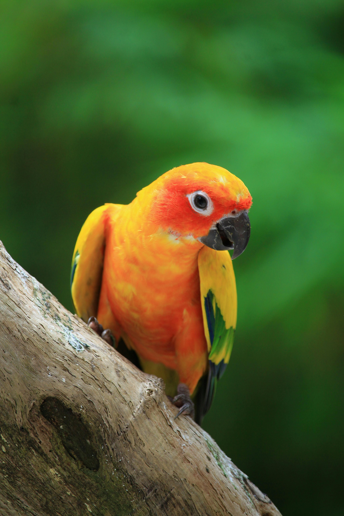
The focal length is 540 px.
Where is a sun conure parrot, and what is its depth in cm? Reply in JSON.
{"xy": [167, 276], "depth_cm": 32.8}
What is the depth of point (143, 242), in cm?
32.3
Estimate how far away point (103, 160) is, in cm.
46.8
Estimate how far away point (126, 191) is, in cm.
46.4
